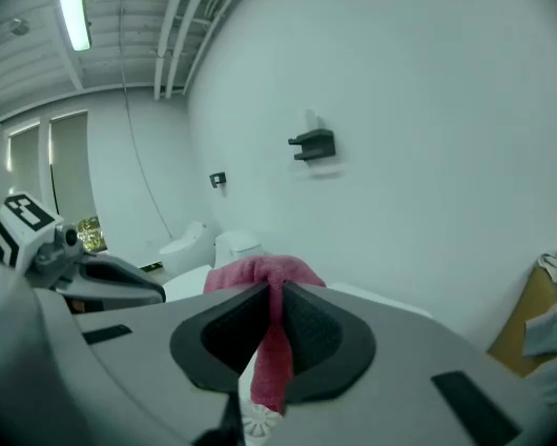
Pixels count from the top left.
Please identify which of point x=236, y=220 and the cloth seen at x=263, y=271 is nearest the camera. Don't guess: give "NOT_FOUND" if it isn't shown.
cloth seen at x=263, y=271
